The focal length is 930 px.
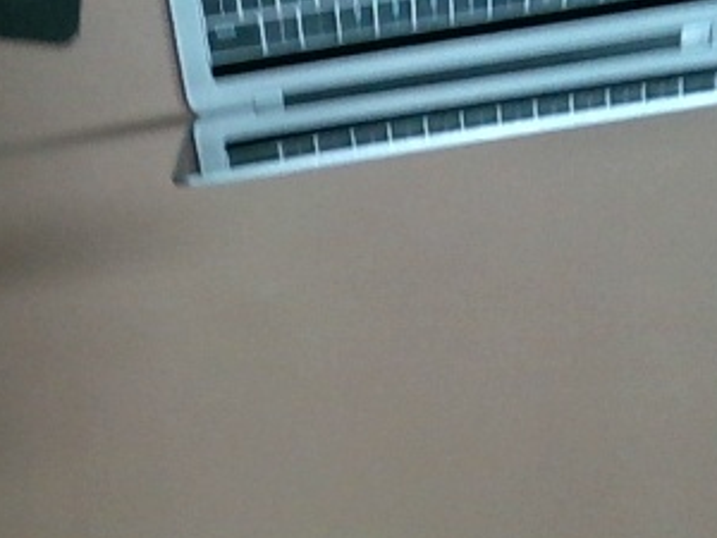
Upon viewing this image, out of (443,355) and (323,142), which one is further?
(443,355)

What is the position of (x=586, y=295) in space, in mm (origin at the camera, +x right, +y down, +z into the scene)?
(131, 15, 564)

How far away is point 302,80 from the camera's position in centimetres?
47.0

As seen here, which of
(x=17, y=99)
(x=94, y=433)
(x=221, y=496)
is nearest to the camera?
(x=17, y=99)

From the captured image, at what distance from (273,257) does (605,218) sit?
0.615 ft

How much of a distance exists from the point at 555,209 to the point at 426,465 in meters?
0.183

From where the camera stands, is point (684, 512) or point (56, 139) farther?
point (684, 512)

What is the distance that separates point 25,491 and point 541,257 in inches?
13.53

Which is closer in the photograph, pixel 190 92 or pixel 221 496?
pixel 190 92

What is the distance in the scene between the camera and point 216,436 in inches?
22.18

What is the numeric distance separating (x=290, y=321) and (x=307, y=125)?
0.394 ft

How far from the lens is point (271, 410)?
0.562 meters

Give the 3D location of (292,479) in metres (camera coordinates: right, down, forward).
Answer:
(-0.043, 0.134, 0.588)

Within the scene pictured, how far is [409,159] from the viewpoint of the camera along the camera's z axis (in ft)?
1.664

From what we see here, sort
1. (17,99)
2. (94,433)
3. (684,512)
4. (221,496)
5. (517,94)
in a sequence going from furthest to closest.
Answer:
(684,512), (221,496), (94,433), (517,94), (17,99)

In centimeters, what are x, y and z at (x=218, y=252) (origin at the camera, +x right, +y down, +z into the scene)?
(-7.8, -0.9, 51.0)

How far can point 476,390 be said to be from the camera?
1.906ft

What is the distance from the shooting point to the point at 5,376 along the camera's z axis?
52.0cm

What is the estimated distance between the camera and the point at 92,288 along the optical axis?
1.658ft

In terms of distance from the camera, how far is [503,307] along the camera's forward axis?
558mm

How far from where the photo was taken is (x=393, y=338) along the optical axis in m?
0.554

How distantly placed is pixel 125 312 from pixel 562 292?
0.832ft

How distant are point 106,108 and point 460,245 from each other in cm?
21.0
